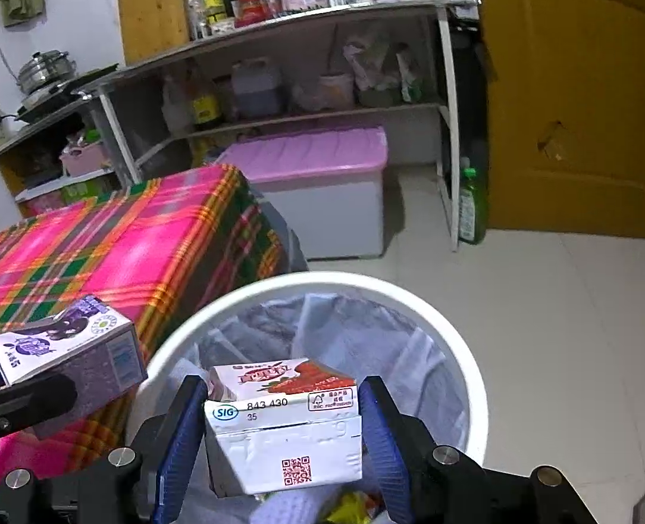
| the point at x=445, y=46 camera distance | 725 millimeters. |
| the point at x=343, y=225 depth estimate | 1030 millimeters. |
| the point at x=236, y=115 observed depth | 1241 millimeters. |
| distance camera to the point at x=265, y=104 | 1169 millimeters. |
